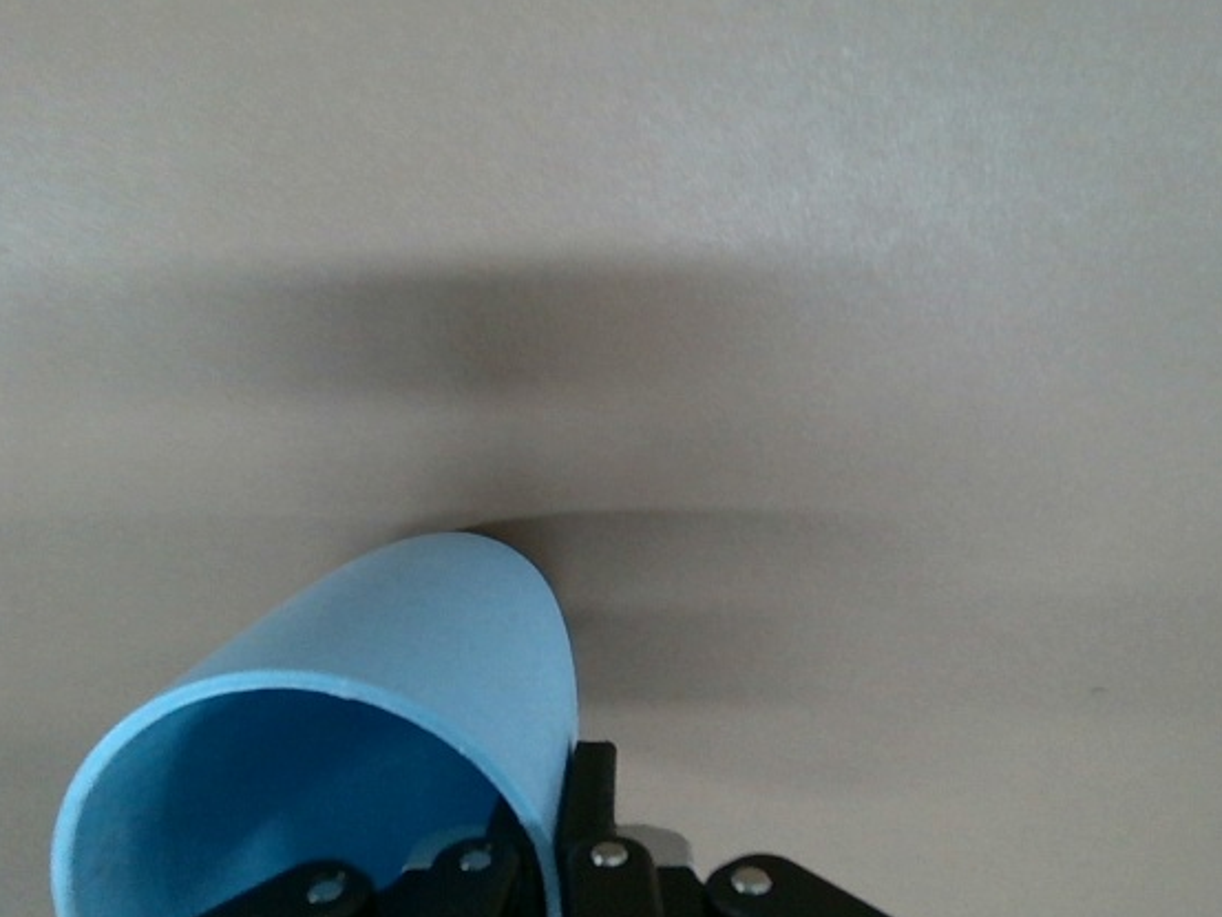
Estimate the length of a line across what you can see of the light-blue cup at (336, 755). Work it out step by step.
Physical span: about 6.9 cm
Edge pixels: (105, 739), (561, 772)
Span in the image = sqrt((561 - 105)^2 + (772 - 739)^2) = 457 px
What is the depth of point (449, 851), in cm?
11.9
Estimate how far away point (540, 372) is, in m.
0.214
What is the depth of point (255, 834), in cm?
16.6
